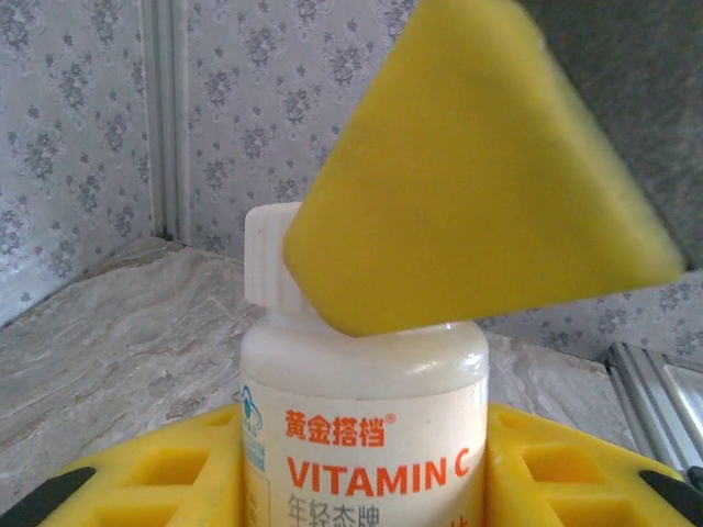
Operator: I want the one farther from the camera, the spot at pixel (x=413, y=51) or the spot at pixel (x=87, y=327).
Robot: the spot at pixel (x=87, y=327)
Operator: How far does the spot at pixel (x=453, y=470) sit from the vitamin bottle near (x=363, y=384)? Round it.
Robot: roughly 2 centimetres
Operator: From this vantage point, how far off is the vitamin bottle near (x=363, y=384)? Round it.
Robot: roughly 6 centimetres
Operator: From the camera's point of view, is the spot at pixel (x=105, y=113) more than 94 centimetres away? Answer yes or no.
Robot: no
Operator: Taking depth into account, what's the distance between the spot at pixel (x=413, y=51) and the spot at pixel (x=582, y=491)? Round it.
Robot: roughly 6 centimetres
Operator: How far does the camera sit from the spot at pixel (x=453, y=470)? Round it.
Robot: roughly 7 centimetres
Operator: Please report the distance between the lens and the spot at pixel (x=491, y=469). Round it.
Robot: roughly 7 centimetres
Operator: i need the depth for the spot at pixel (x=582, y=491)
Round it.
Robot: roughly 6 centimetres
